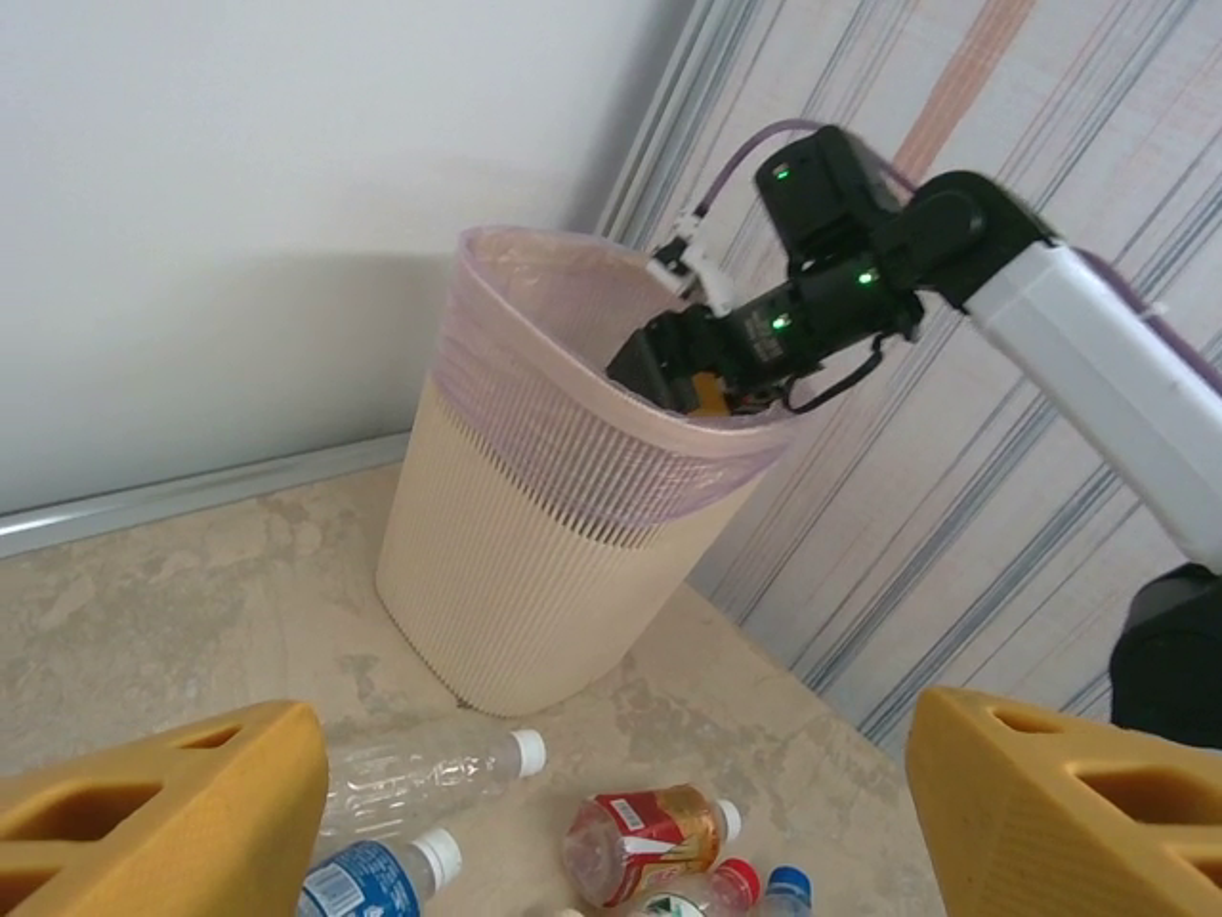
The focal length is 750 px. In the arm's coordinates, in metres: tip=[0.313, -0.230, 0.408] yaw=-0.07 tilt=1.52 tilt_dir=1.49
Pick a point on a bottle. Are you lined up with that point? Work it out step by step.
Bottle: pixel (631, 841)
Where the gripper would land, going straight down: below the picture
Error right in the picture: about 0.156 m
Error up in the picture: about 0.222 m
Picture right, in the arm's axes = (cos(yaw), sin(yaw)) = (cos(-0.07), sin(-0.07)) = (0.998, -0.070)
Picture up, in the arm's axes = (-sin(yaw), cos(yaw)) = (0.070, 0.998)
Move = error right * picture right + error up * picture up = 0.156 * (0.998, -0.070) + 0.222 * (0.070, 0.998) = (0.171, 0.211) m
Target = tip + move = (0.313, -0.230) + (0.171, 0.211) = (0.484, -0.019) m
Distance to move = sqrt(0.171^2 + 0.211^2) = 0.272 m
Lined up (within 0.02 m)? 0.272 >= 0.02, so no
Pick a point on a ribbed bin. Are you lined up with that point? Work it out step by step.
Ribbed bin: pixel (558, 505)
Where the gripper would land, going straight down: below the picture
Error right in the picture: about 0.038 m
Error up in the picture: about 0.316 m
Picture right, in the arm's axes = (cos(yaw), sin(yaw)) = (cos(-0.07), sin(-0.07)) = (0.998, -0.070)
Picture up, in the arm's axes = (-sin(yaw), cos(yaw)) = (0.070, 0.998)
Move = error right * picture right + error up * picture up = 0.038 * (0.998, -0.070) + 0.316 * (0.070, 0.998) = (0.060, 0.313) m
Target = tip + move = (0.313, -0.230) + (0.060, 0.313) = (0.373, 0.083) m
Distance to move = sqrt(0.060^2 + 0.313^2) = 0.319 m
Lined up (within 0.02 m)? 0.319 >= 0.02, so no
